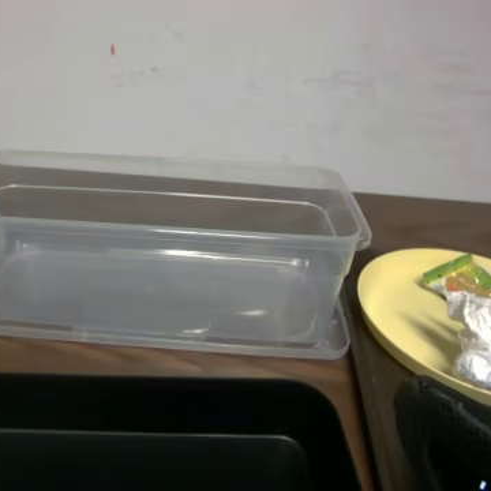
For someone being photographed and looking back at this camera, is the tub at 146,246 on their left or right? Right.
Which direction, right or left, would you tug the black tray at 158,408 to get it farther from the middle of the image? Left.
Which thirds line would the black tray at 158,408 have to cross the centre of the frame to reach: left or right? Right.
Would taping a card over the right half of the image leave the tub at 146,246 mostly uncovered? Yes.
